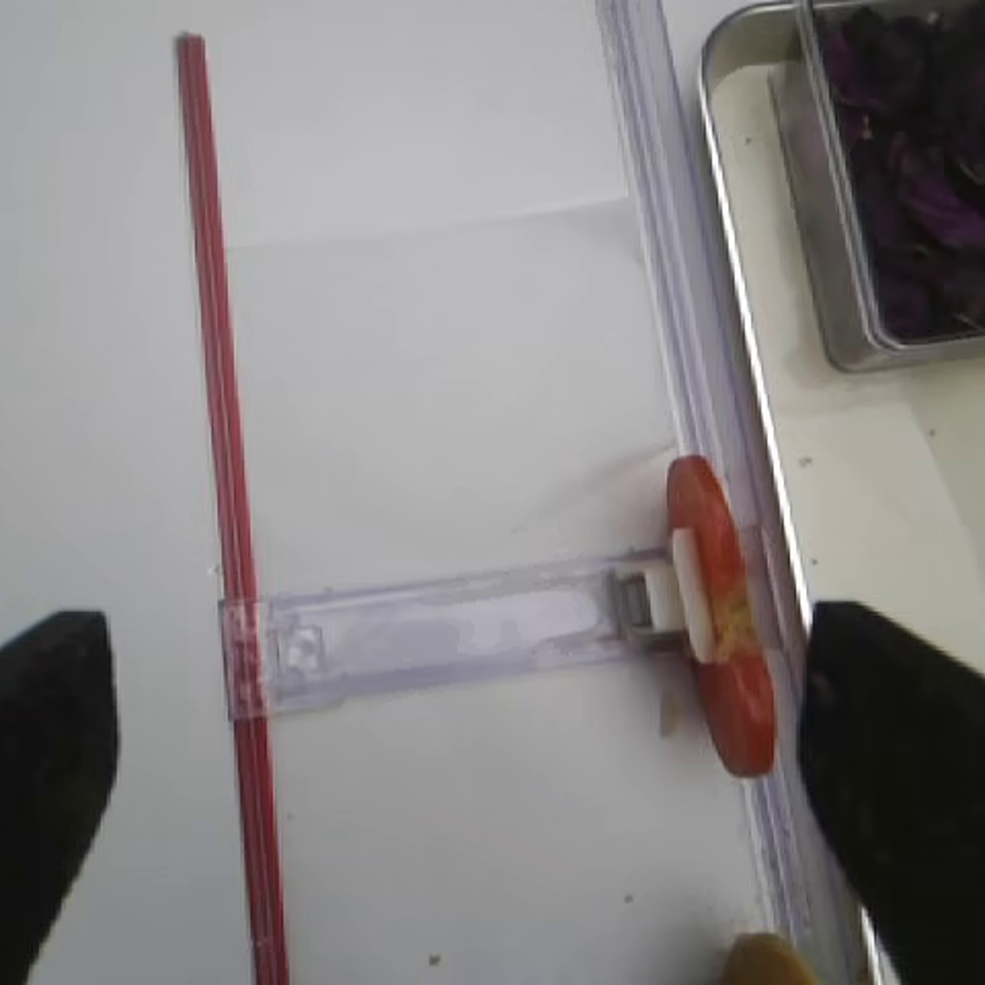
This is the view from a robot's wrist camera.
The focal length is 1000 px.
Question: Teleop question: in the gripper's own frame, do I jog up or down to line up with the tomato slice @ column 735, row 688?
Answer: You'd move down.

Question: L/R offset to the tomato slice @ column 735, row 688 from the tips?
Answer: Approximately 8.1 centimetres to the right.

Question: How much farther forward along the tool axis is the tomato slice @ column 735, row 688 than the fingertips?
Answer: 13.8 centimetres ahead.

